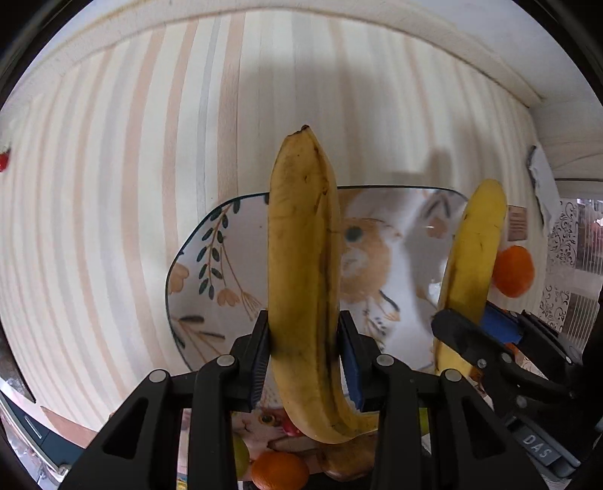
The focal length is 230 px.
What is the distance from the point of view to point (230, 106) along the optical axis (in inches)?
5.38

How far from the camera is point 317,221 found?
0.097 m

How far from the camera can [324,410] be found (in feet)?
0.319

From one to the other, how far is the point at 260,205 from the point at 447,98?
231 millimetres

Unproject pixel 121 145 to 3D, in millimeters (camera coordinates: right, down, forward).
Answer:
(-141, -86, 122)

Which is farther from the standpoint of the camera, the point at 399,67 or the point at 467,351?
the point at 399,67

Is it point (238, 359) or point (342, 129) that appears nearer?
point (238, 359)

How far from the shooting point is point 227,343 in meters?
0.157

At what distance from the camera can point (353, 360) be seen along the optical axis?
0.083 m

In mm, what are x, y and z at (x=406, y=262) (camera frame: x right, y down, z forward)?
(84, 5, 174)

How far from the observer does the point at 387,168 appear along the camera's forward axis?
0.549 ft

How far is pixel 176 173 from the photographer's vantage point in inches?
5.40

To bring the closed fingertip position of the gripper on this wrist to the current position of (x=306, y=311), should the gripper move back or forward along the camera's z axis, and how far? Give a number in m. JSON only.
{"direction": "back", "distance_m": 0.035}

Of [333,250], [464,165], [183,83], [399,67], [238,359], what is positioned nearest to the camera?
[238,359]

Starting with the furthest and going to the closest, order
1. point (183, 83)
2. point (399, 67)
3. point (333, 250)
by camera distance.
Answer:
1. point (399, 67)
2. point (183, 83)
3. point (333, 250)

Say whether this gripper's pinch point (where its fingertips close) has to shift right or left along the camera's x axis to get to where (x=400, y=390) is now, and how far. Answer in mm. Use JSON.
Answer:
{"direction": "right", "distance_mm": 32}

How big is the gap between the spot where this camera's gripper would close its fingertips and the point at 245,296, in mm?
46

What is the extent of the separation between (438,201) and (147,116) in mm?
249

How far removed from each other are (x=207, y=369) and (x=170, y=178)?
12.9 cm

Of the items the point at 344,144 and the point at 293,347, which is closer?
the point at 293,347

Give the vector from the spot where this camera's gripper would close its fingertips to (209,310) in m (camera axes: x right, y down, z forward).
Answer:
(-0.067, 0.004, 0.023)

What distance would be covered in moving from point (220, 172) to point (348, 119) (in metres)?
0.104

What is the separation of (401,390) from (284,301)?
0.060 m

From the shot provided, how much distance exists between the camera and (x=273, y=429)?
0.596 feet

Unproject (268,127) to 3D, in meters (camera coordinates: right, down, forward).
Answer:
(-0.025, -0.091, 0.145)

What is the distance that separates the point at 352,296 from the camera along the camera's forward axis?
0.553 feet

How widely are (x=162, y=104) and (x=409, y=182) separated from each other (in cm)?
20.9
